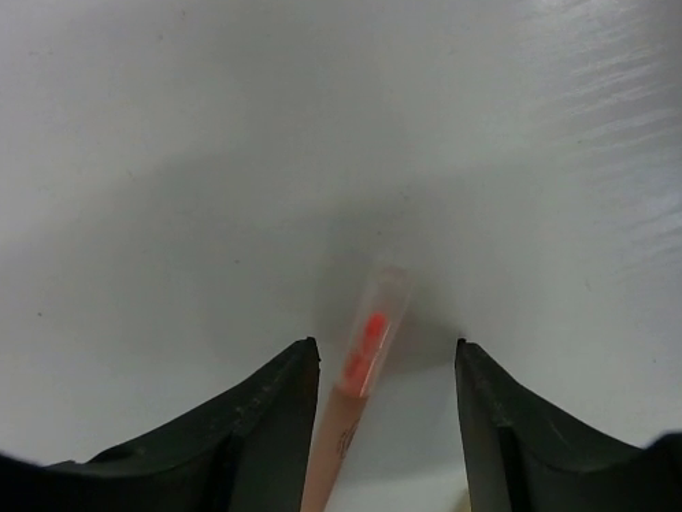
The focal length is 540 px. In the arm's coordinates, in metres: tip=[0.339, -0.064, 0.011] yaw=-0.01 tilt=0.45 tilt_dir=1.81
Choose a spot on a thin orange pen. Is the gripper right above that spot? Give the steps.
Thin orange pen: pixel (386, 296)
Where the gripper would land: (386, 346)
Gap right in the image ≈ 0.001 m
Gap up in the image ≈ 0.016 m
Image right, in the arm's axes = (cos(yaw), sin(yaw)) = (cos(-0.01), sin(-0.01)) = (1.000, -0.010)
Image up, in the arm's axes = (-sin(yaw), cos(yaw)) = (0.010, 1.000)
Move = gap right × image right + gap up × image up = 0.001 × (1.000, -0.010) + 0.016 × (0.010, 1.000) = (0.001, 0.016) m
Target = tip + move = (0.339, -0.064) + (0.001, 0.016) = (0.340, -0.048) m
Length of the move = √(0.001² + 0.016²) = 0.016 m
Lined up (within 0.02 m)? 0.016 < 0.02, so yes
